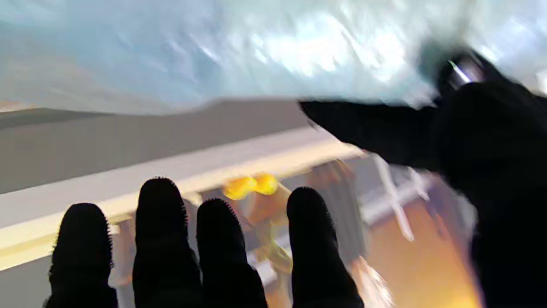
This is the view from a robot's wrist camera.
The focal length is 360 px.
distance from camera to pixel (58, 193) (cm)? 35.1 cm
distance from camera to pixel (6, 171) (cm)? 32.8 cm
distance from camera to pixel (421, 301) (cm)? 74.7 cm
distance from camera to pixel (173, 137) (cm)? 46.4 cm
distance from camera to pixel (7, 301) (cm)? 29.9 cm
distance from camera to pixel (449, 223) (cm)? 92.4 cm
